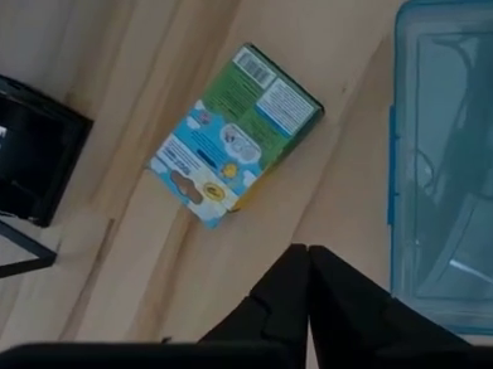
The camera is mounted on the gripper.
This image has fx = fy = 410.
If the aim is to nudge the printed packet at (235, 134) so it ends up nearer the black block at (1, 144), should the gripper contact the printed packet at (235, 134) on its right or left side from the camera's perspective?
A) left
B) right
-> B
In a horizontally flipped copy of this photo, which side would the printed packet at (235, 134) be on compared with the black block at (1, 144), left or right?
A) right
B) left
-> B
